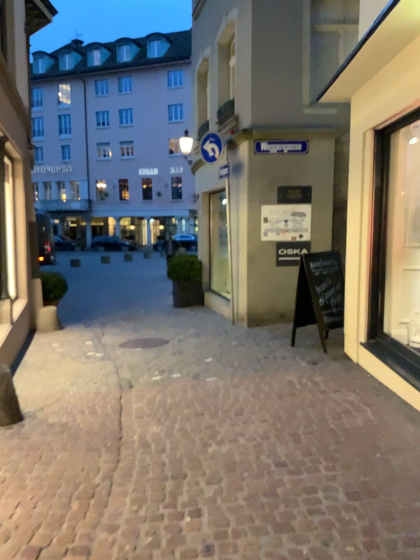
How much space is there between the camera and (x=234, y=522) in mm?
2311

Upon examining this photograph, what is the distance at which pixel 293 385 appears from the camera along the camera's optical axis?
458 centimetres

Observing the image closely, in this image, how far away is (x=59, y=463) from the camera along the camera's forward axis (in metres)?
2.99

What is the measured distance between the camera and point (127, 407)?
4094 mm

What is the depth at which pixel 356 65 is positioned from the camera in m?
4.29

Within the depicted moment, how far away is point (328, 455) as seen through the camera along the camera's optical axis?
3010mm

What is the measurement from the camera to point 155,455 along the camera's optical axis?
313 cm

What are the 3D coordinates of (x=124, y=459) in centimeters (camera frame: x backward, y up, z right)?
(-308, -122, -55)

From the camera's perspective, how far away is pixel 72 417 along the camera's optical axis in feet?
12.5

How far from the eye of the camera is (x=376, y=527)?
2229 mm

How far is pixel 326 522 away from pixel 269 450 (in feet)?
2.82

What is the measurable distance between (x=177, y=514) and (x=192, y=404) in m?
1.71

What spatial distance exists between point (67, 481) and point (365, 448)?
1890mm

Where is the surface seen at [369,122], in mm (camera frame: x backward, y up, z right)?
(-4543, 1465, 1555)

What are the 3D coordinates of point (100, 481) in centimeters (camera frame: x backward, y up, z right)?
(-278, -123, -64)
